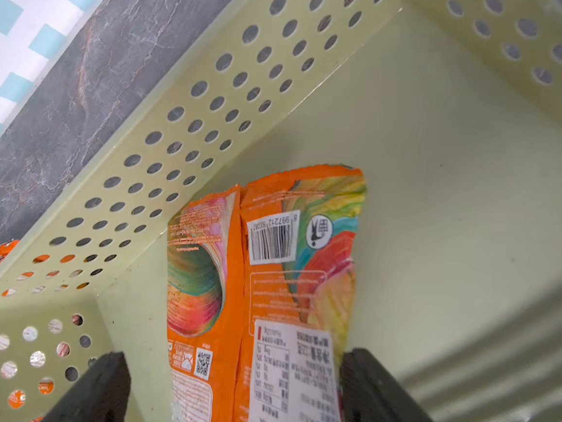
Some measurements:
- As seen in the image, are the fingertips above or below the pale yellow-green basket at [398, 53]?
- below
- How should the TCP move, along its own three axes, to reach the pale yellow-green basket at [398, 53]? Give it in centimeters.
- right by 8.6 centimeters, up by 7.2 centimeters and forward by 12.5 centimeters
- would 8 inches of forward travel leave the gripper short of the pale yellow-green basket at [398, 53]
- no
